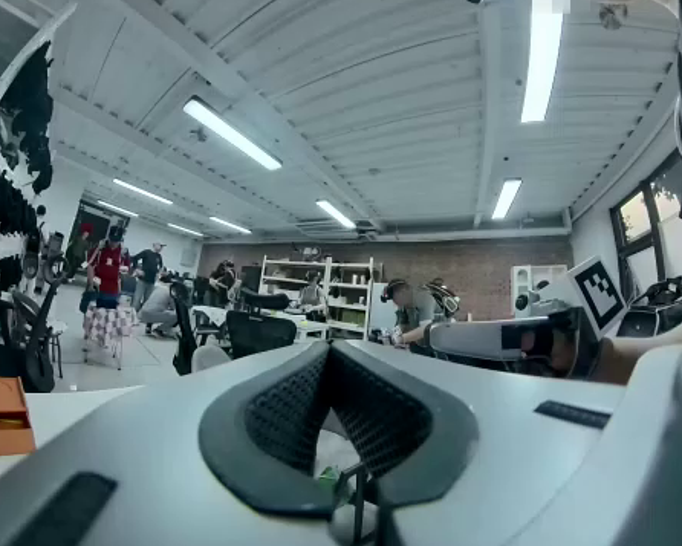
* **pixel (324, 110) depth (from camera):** 73 in
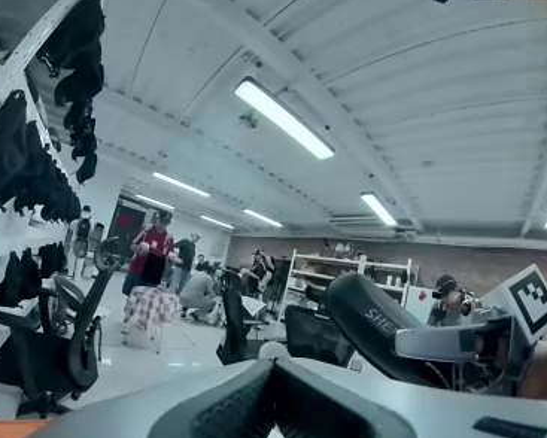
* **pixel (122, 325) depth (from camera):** 94 in
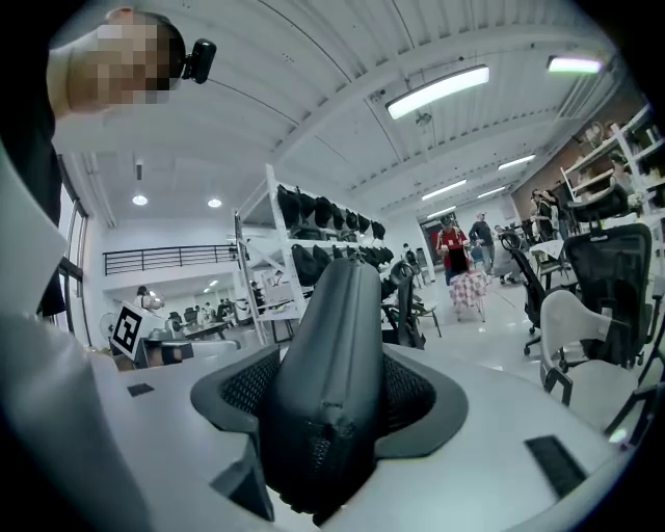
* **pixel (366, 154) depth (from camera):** 84 in
